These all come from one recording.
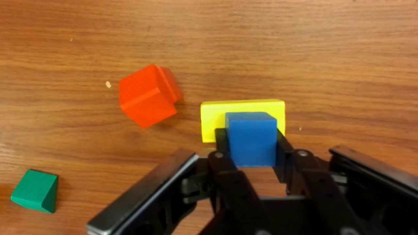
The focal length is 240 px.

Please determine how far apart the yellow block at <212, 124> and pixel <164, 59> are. Approx. 7.0 centimeters.
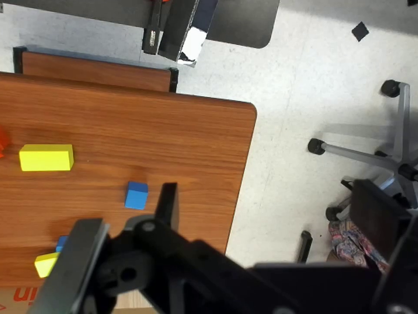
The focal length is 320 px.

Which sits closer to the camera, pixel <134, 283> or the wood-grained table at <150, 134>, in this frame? Pixel <134, 283>.
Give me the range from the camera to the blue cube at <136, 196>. Approx. 46.2 centimeters.
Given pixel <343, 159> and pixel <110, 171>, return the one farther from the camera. Pixel <343, 159>.
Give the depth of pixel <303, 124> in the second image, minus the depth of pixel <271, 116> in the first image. 113.6 centimeters.
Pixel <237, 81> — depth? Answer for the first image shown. Approx. 19.6 centimeters.
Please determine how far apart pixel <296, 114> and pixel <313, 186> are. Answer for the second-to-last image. Approx. 11.2 centimeters.
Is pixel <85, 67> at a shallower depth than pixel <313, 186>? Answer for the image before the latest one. No.
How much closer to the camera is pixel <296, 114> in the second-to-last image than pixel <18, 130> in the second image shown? 23.2 centimeters.
